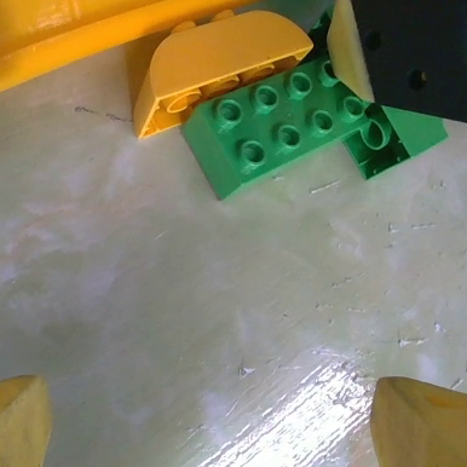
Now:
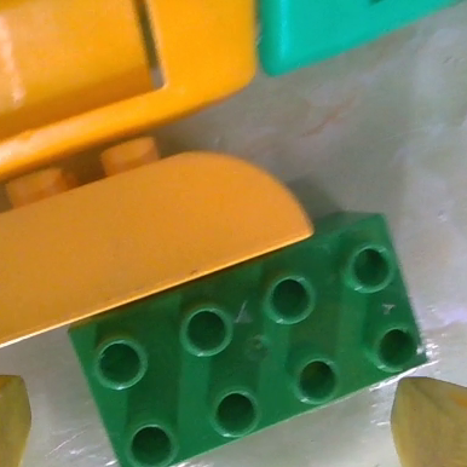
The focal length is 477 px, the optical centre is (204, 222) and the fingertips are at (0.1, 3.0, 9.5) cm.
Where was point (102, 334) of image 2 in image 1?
[216, 103]
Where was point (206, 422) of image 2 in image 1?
[276, 144]
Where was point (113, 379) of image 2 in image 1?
[228, 119]
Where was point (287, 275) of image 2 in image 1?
[297, 72]
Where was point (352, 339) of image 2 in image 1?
[333, 104]
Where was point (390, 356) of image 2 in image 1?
[353, 111]
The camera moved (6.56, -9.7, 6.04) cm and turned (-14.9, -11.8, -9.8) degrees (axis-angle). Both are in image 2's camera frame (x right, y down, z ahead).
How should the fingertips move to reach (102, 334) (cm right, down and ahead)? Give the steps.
Same point in image 1: (216, 103)
Lens distortion: small
Corrected for the turn = (216, 103) rotated by (14.9, 11.8, 9.8) degrees = (358, -34)
Disparity in y = -34 - 334 = -368 px
Pixels from centre = -34 - 222 = -256 px
Depth = (focal length * move down - pixels from centre * move ahead) / disparity = (477 * (-9.7) - (-256) * 6.04) / (-368) = (-4626.9 - (-1546.24)) / (-368) = -3080.66 / (-368) = 8.4 cm
Right of the camera = (x - centre x) * depth / focal length = (102 - 204) * 8.4 / 477 = -1.8 cm
Down from the camera = (y - centre y) * depth / focal length = (334 - 222) * 8.4 / 477 = 2.0 cm
From the fingertips = (right, down, depth) - fingertips = (-1.8, 2.0, 8.4) - (0.1, 3.0, 9.5) = (-1.9, -1.0, -1.1) cm
Between the fingers? maybe
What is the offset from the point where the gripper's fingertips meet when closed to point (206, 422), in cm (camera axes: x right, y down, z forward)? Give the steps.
Same point in image 1: (276, 144)
Lens distortion: small
Corrected for the turn = (276, 144) rotated by (14.9, 11.8, 9.8) degrees = (418, 24)
Disparity in y = 24 - 422 = -398 px
Pixels from centre = 24 - 222 = -198 px
Depth = (focal length * move down - pixels from centre * move ahead) / disparity = (477 * (-9.7) - (-198) * 6.04) / (-398) = (-4626.9 - (-1195.92)) / (-398) = -3430.98 / (-398) = 8.6 cm
Right of the camera = (x - centre x) * depth / focal length = (206 - 204) * 8.6 / 477 = 0.0 cm
Down from the camera = (y - centre y) * depth / focal length = (422 - 222) * 8.6 / 477 = 3.6 cm
From the fingertips = (right, down, depth) - fingertips = (0.0, 3.6, 8.6) - (0.1, 3.0, 9.5) = (-0.1, 0.6, -0.9) cm
Between the fingers? yes
